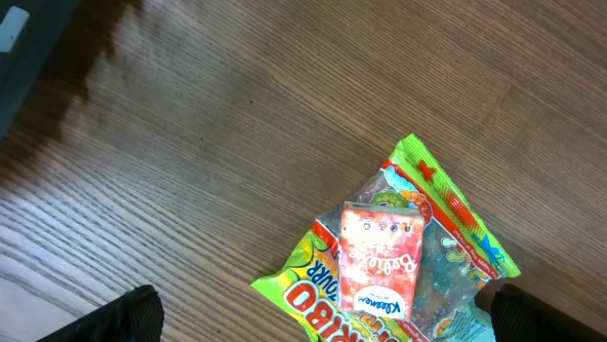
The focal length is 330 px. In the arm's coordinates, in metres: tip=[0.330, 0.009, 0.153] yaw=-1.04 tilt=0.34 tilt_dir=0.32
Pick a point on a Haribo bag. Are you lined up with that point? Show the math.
Haribo bag: pixel (359, 339)
Going straight down, the gripper lands at: (313, 201)
Gap right in the picture ≈ 0.035 m
Gap up in the picture ≈ -0.100 m
Picture right, in the arm's axes = (cos(yaw), sin(yaw)) = (cos(-1.04), sin(-1.04)) = (0.506, -0.862)
Picture up, in the arm's axes = (-sin(yaw), cos(yaw)) = (0.862, 0.506)
Move = gap right × picture right + gap up × picture up = 0.035 × (0.506, -0.862) + (-0.100) × (0.862, 0.506) = (-0.068, -0.081) m
Target = tip + move = (0.330, 0.009) + (-0.068, -0.081) = (0.262, -0.072) m
Distance to move = √((-0.068)² + (-0.081)²) = 0.106 m
Lined up (within 0.02 m)? 0.106 ≥ 0.02, so no
